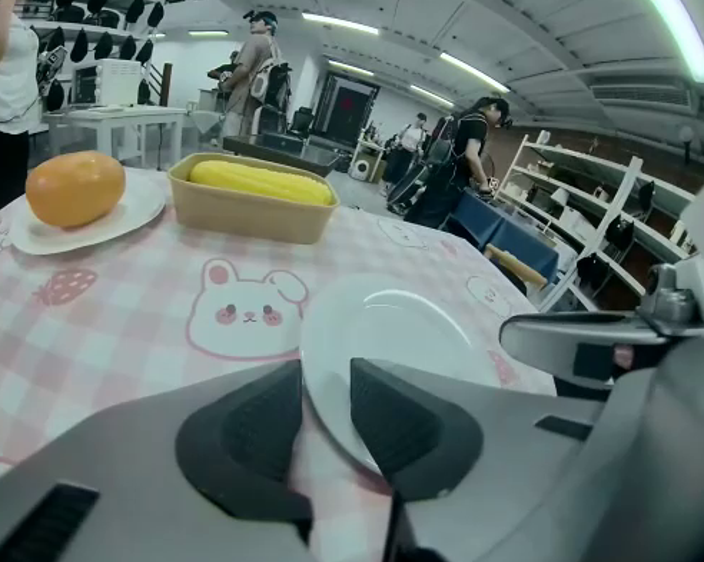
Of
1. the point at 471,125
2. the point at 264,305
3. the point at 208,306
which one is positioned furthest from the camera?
the point at 471,125

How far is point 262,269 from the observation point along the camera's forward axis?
6.34 inches

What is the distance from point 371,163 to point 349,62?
2.935 meters

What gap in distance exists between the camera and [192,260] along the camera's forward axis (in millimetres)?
136

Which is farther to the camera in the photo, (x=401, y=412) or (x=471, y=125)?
(x=471, y=125)

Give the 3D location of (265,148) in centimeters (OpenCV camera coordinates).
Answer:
(-44.7, -70.4, 95.2)

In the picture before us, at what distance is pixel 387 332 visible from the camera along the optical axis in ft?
0.535

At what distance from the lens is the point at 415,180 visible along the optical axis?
1551 mm

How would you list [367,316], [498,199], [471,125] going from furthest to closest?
[498,199]
[471,125]
[367,316]

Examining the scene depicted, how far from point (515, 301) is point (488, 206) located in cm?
122.3

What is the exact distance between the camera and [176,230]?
5.87 inches

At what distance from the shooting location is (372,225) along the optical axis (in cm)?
31.6

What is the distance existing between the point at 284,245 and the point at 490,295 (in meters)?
0.283

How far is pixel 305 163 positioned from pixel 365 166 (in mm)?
3593

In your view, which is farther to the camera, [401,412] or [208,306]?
[208,306]

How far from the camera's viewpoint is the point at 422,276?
252 millimetres

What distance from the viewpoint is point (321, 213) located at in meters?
0.191

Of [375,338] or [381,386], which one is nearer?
[381,386]

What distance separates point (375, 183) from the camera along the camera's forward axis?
4.379m

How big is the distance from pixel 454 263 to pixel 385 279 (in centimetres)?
17.1

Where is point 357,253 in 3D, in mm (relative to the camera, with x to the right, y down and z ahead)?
(6, -30, 236)

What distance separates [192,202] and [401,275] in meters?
0.216

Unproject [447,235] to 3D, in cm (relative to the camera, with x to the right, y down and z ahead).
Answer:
(19.6, -9.0, 42.4)
